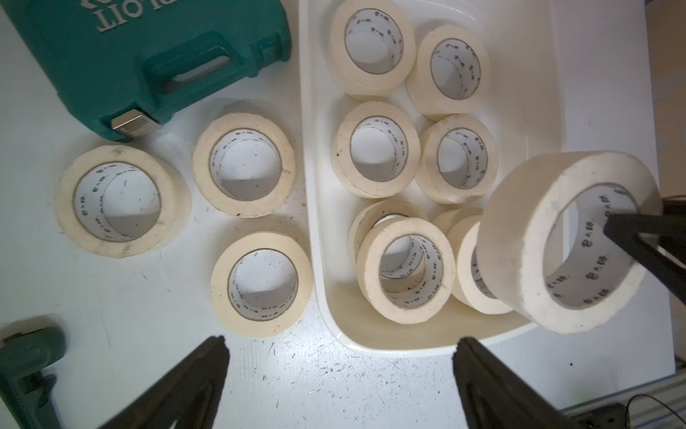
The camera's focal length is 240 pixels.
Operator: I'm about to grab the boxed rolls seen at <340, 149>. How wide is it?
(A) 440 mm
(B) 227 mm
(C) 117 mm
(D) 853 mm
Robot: (C) 117 mm
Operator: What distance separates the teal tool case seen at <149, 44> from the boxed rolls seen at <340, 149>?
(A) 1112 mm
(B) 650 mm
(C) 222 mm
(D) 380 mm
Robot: (C) 222 mm
